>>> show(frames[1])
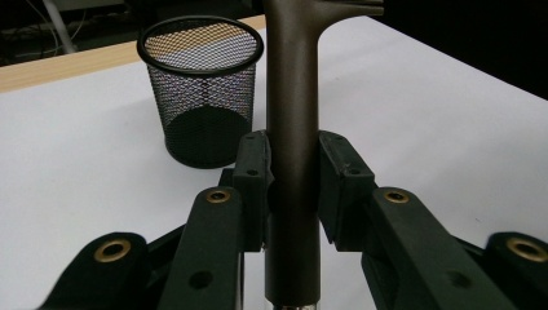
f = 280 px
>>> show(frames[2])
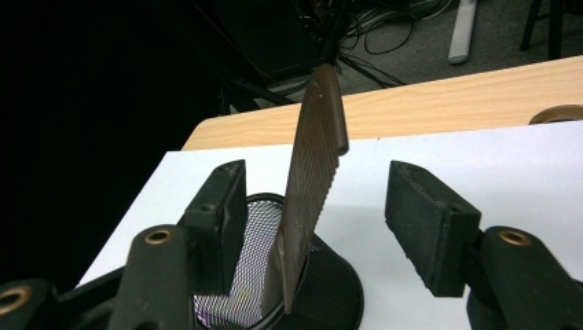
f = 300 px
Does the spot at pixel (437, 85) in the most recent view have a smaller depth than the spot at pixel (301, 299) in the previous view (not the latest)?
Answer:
no
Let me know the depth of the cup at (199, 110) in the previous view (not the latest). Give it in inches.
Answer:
8.0
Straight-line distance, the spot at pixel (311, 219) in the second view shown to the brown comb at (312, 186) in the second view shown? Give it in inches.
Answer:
0.4
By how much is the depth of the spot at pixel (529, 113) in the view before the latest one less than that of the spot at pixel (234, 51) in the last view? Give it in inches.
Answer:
43.0
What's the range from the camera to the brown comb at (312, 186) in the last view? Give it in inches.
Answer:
3.5
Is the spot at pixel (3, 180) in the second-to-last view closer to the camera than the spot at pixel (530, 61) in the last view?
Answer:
yes
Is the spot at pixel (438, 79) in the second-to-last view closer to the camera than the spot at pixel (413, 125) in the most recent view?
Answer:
no
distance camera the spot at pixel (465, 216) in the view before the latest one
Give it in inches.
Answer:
9.5
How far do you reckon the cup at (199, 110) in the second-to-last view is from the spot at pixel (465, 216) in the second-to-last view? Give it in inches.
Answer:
9.4
